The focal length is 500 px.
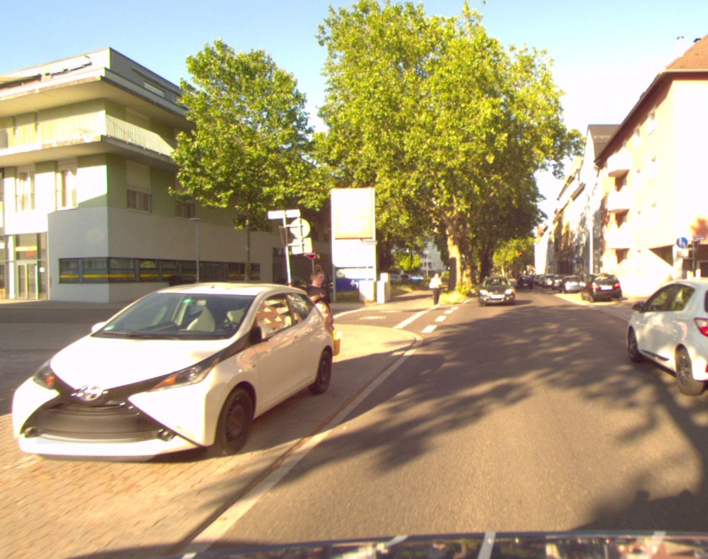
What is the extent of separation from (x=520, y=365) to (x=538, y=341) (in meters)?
2.90

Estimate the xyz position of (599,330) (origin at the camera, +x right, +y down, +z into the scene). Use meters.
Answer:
(6.89, 1.46, 12.81)

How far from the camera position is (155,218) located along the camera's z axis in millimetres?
34439

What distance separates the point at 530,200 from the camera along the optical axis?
6633 centimetres

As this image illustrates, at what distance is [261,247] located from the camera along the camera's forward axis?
4686cm

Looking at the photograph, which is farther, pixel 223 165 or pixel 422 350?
pixel 223 165

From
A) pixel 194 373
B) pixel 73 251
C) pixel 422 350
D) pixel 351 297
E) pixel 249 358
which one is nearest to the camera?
pixel 194 373

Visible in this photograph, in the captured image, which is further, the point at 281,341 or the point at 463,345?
the point at 463,345

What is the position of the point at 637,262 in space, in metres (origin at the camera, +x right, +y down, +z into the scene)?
(18.91, -1.11, 29.80)

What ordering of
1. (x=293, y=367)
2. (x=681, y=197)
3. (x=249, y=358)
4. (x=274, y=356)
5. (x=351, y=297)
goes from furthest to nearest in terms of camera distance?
(x=351, y=297) → (x=681, y=197) → (x=293, y=367) → (x=274, y=356) → (x=249, y=358)

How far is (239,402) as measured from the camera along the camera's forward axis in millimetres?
4993

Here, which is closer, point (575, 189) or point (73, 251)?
point (73, 251)

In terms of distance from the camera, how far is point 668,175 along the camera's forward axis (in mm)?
23271

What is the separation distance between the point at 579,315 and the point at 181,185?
28.4m

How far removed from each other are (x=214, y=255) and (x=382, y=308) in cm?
1946

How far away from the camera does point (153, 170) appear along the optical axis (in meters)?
34.3

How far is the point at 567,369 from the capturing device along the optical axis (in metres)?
7.89

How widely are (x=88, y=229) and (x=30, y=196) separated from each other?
19.3 feet

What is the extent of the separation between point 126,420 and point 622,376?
21.3 ft

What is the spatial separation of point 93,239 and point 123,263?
6.06 ft

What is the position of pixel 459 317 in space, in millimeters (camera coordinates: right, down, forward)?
(4077, 1425, 18451)

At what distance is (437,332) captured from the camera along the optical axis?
47.4 feet

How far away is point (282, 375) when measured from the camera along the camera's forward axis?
5.74 metres
